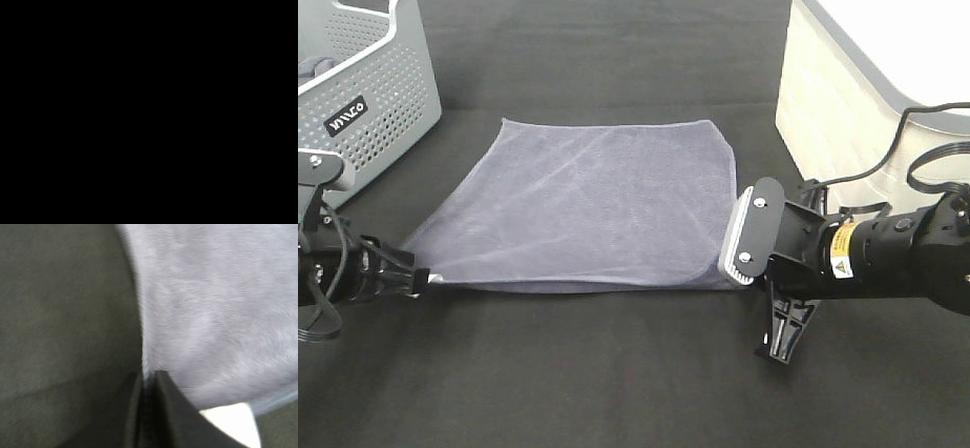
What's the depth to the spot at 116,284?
7.6 in
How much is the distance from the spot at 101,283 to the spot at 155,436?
4.8 in
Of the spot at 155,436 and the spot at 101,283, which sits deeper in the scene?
The spot at 101,283
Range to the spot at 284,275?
8.2 in
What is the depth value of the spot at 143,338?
6.8 in
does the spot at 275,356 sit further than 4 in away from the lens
Yes
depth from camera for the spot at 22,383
6.1 in
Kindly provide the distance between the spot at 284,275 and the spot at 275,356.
3.1 in
